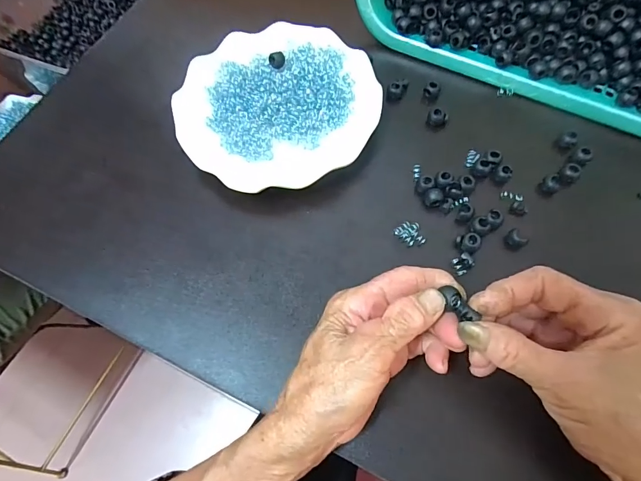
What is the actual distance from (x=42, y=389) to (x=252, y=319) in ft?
3.592

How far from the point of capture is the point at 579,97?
0.342m

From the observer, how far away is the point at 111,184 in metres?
0.352

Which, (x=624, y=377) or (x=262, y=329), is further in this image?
(x=262, y=329)

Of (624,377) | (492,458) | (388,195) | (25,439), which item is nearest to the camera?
(624,377)

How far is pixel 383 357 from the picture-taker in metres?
0.202

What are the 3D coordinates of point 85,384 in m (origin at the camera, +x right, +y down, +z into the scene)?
(-0.706, 0.432, 1.111)

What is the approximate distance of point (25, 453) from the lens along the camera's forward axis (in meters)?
1.007

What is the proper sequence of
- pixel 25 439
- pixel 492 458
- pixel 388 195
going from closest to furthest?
pixel 492 458 < pixel 388 195 < pixel 25 439

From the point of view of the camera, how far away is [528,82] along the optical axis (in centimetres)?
34.6

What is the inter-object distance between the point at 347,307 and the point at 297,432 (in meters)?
0.075

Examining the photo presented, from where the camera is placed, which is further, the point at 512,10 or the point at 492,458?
the point at 512,10

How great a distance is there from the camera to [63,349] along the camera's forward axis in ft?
3.408

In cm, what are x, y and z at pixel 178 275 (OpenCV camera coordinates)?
(-11.6, 2.8, 30.4)

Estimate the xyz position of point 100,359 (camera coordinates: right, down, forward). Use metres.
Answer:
(-0.665, 0.360, 1.122)

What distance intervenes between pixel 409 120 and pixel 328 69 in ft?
0.303

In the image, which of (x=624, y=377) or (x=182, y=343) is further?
(x=182, y=343)

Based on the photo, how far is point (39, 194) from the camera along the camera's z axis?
0.329 meters

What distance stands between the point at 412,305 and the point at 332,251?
0.102 metres

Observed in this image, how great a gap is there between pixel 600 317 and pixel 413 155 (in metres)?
0.202

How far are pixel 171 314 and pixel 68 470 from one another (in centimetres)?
91.0

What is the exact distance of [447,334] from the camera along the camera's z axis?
0.737ft

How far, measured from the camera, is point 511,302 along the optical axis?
21.4 centimetres
